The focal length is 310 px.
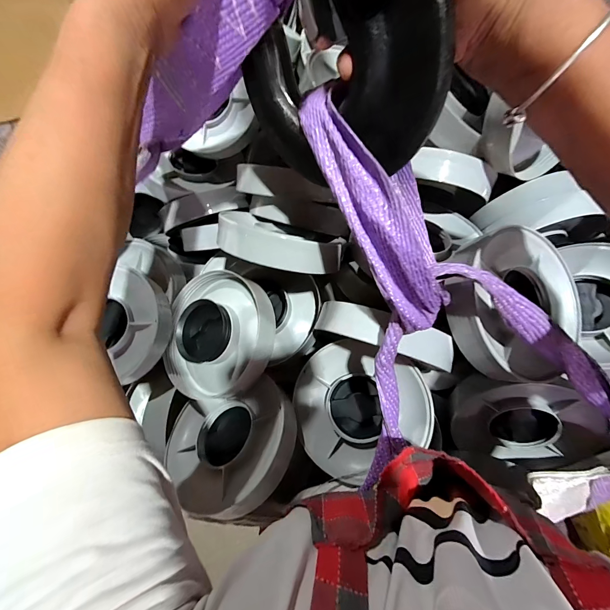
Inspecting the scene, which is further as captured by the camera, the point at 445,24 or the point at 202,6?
the point at 202,6

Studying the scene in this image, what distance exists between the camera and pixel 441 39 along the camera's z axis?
172 mm

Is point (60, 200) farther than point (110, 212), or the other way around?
point (110, 212)

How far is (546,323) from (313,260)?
0.695ft

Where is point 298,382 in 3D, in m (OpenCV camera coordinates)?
(-0.008, 0.095, 0.373)

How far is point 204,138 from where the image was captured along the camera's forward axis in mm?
448

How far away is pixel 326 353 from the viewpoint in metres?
0.374

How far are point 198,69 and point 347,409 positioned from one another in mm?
363

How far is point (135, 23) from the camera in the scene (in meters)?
0.183

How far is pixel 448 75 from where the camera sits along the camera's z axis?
7.29 inches

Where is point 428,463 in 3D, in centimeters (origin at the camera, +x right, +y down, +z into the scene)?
(11.5, 14.9, 28.6)

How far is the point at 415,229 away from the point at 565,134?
128 millimetres

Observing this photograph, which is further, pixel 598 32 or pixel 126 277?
pixel 126 277

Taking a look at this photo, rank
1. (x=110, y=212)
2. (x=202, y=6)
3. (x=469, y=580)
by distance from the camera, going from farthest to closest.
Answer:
(x=202, y=6) → (x=110, y=212) → (x=469, y=580)

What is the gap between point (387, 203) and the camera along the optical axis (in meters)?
0.217

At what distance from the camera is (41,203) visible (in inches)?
6.63

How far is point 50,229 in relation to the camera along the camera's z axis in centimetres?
17.2

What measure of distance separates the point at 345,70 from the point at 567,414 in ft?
1.412

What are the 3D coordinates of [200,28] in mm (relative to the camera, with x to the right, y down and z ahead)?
(-80, -214, 238)

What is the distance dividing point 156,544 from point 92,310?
13.7 cm

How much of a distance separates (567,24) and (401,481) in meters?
0.318

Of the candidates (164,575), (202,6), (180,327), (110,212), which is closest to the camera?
(164,575)

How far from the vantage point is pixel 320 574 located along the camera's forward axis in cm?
17.6
